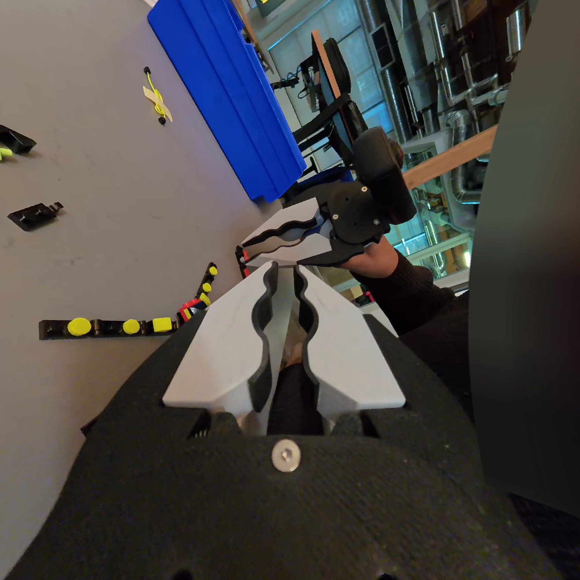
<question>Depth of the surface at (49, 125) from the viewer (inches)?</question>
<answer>Around 5.7in</answer>
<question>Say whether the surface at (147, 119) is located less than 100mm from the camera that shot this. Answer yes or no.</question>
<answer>No</answer>
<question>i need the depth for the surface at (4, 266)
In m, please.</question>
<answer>Around 0.102m</answer>
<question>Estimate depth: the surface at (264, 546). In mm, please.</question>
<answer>Around 39mm</answer>
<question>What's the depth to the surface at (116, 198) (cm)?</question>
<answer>Around 16.7cm</answer>
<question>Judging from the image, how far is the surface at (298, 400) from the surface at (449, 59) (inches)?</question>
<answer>Around 202.3in</answer>
